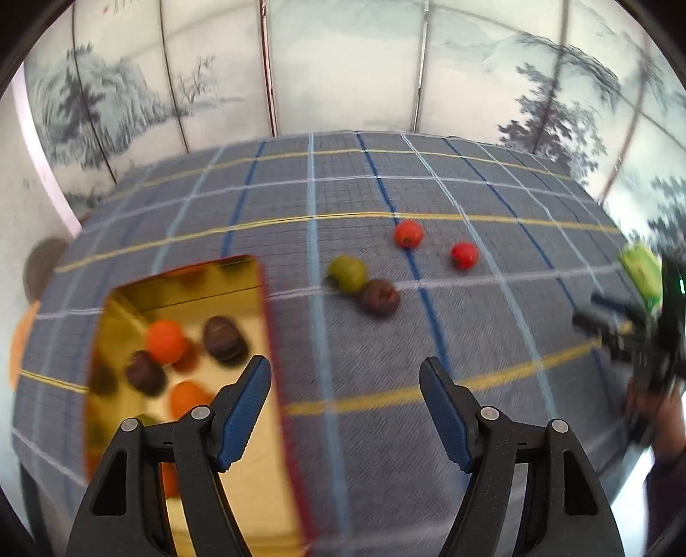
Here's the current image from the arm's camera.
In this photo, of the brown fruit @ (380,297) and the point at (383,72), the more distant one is the point at (383,72).
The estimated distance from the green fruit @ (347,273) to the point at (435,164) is 34cm.
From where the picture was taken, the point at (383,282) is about 23cm away.
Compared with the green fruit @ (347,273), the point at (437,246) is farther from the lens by 6cm.
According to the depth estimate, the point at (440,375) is 9cm from the camera.
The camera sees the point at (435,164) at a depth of 43cm.
